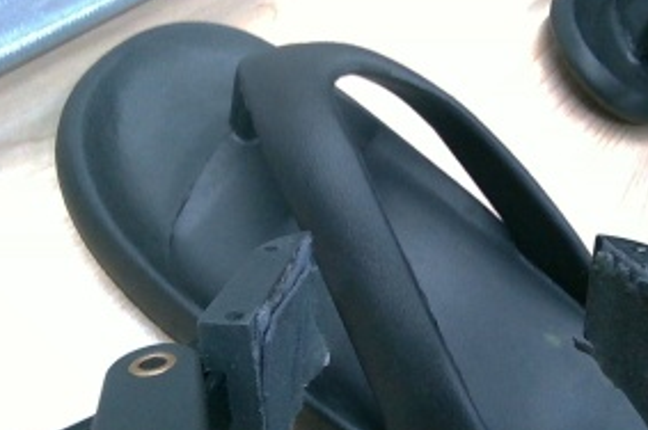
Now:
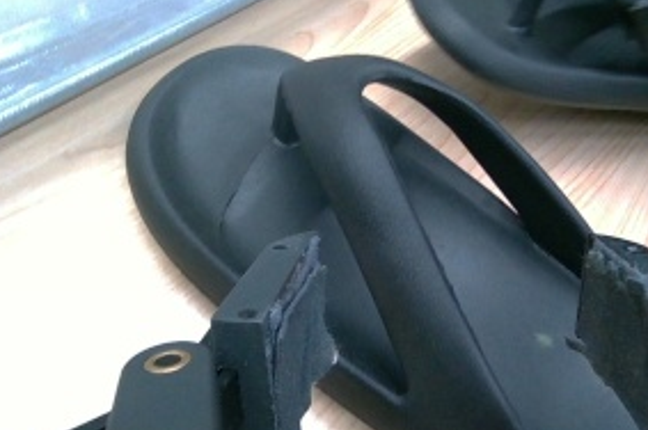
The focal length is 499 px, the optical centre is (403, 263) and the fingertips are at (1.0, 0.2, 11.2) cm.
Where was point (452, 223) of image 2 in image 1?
[431, 232]
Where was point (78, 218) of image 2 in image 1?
[0, 229]
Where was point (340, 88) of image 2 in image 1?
[307, 82]
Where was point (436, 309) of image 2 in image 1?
[415, 338]
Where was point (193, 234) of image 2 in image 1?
[137, 251]
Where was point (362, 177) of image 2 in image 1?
[331, 183]
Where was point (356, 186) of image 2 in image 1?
[323, 193]
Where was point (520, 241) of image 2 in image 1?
[506, 253]
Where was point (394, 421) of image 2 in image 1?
out of view
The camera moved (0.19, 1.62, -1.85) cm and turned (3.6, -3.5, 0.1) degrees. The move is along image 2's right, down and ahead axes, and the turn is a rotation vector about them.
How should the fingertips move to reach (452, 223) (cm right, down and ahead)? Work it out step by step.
Match in image 1: (431, 232)
Lens distortion: small
Without the rotation = (431, 232) rotated by (-3.6, 3.5, -0.1) degrees = (462, 263)
Shift in y = 263 - 223 = 40 px
Pixels from centre = 263 - 263 = 0 px
Depth = (focal length * move down - pixels from centre * move ahead) / shift = (499 * 1.62 - 0 * (-1.85)) / 40 = (808.38 - 0) / 40 = 808.38 / 40 = 20.2 cm
Right of the camera = (x - centre x) * depth / focal length = (452 - 403) * 20.2 / 499 = 2.0 cm
Down from the camera = (y - centre y) * depth / focal length = (223 - 263) * 20.2 / 499 = -1.6 cm
Offset = (right, down, depth) - fingertips = (2.0, -1.6, 20.2) - (1.0, 0.2, 11.2) = (1.0, -1.8, 9.0) cm
Would closing now pinch that exact spot? no
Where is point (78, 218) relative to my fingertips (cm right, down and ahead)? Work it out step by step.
Match in image 1: (0, 229)
Lens distortion: small
Without the rotation = (0, 229) rotated by (-3.6, 3.5, -0.1) degrees = (49, 262)
Shift in y = 262 - 218 = 44 px
Pixels from centre = 262 - 263 = -1 px
Depth = (focal length * move down - pixels from centre * move ahead) / shift = (499 * 1.62 - (-1) * (-1.85)) / 44 = (808.38 - 1.85) / 44 = 806.53 / 44 = 18.3 cm
Right of the camera = (x - centre x) * depth / focal length = (78 - 403) * 18.3 / 499 = -11.9 cm
Down from the camera = (y - centre y) * depth / focal length = (218 - 263) * 18.3 / 499 = -1.7 cm
Offset = (right, down, depth) - fingertips = (-11.9, -1.7, 18.3) - (1.0, 0.2, 11.2) = (-12.9, -1.9, 7.1) cm
Would closing now pinch that exact spot? no
